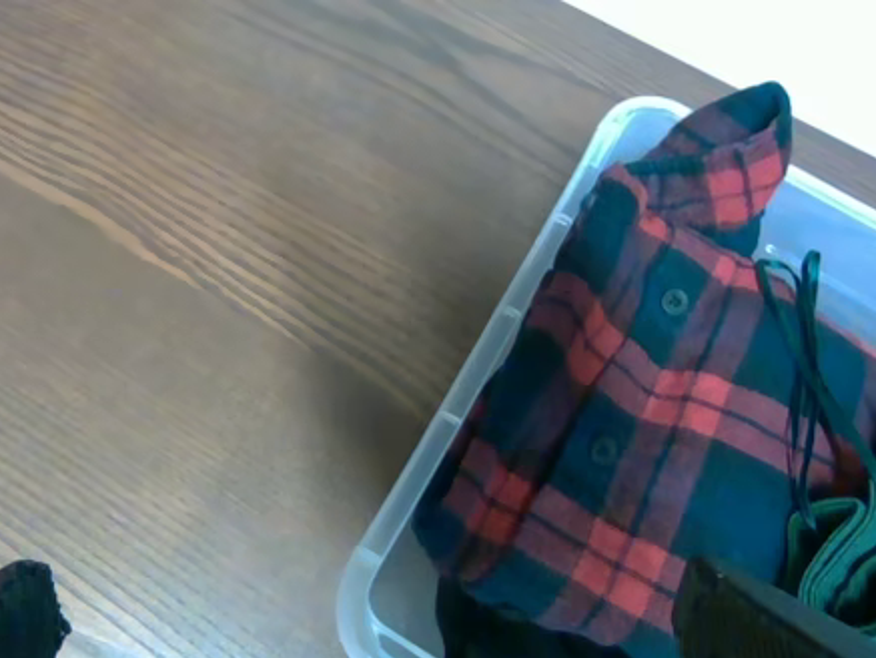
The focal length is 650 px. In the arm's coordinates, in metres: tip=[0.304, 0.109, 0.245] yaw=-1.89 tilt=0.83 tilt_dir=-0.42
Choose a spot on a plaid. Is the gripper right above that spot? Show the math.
Plaid: at (612, 474)
Spot straight below the gripper: (291, 608)
Gap right in the image ~ 0.115 m
Gap up in the image ~ 0.048 m
Image right, in the arm's axes = (cos(yaw), sin(yaw)) = (cos(-1.89), sin(-1.89)) = (-0.314, -0.949)
Image up, in the arm's axes = (-sin(yaw), cos(yaw)) = (0.949, -0.314)
Move = gap right * image right + gap up * image up = 0.115 * (-0.314, -0.949) + 0.048 * (0.949, -0.314) = (0.009, -0.124) m
New position = tip + move = (0.304, 0.109) + (0.009, -0.124) = (0.313, -0.015) m
Distance to move = sqrt(0.009**2 + (-0.124)**2) = 0.124 m
Lined up (within 0.02 m)? 0.124 >= 0.02, so no
